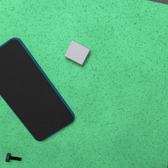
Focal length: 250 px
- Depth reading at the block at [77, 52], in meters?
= 0.356
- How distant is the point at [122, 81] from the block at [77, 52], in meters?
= 0.087
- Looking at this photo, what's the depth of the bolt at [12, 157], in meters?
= 0.407
